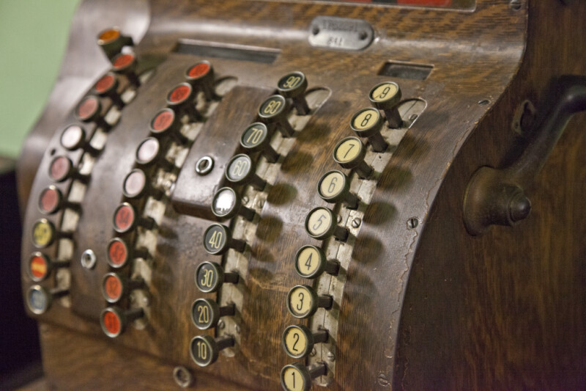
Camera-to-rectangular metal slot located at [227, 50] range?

The photo places the rectangular metal slot located at [227, 50] at a depth of 739 mm.

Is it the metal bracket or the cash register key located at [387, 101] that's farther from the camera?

Of the metal bracket and the cash register key located at [387, 101], the more distant from the viewpoint is the metal bracket.

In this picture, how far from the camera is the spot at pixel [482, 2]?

The spot at pixel [482, 2] has a depth from the camera of 632 mm.

